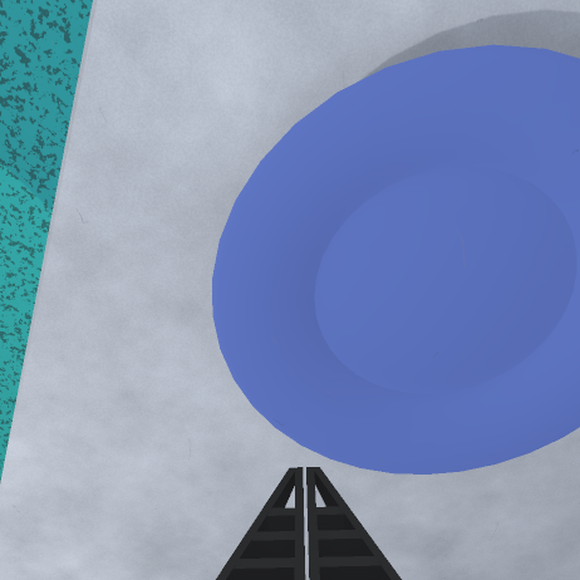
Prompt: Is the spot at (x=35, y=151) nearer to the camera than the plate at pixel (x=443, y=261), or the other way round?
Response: The plate at pixel (x=443, y=261), I think.

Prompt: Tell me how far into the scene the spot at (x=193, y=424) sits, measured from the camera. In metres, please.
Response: 0.267 m.

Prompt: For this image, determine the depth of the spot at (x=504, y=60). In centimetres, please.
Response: I'd say 16.5 cm.

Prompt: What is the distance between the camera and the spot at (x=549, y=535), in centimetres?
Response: 31.6 cm.

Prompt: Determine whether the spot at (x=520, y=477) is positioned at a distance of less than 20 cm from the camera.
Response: no

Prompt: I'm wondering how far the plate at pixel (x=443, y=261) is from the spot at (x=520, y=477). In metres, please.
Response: Around 0.156 m.

